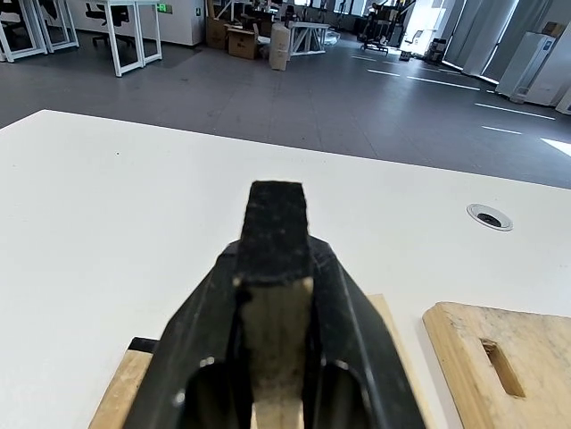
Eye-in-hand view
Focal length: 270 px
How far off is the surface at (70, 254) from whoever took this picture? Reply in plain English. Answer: 23.2 centimeters or so.
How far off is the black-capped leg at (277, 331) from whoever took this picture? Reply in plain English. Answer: 6.2 centimeters or so.
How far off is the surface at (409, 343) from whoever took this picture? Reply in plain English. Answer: 21.3 centimeters or so.
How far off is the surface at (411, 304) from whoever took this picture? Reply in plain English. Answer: 24.2 centimeters or so.
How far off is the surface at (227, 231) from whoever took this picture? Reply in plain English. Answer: 28.0 centimeters or so.
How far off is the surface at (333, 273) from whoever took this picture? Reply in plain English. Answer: 7.3 centimeters or so.
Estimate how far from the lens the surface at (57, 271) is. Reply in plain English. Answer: The depth is 21.8 centimeters.
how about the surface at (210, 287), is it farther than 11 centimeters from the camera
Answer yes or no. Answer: No.
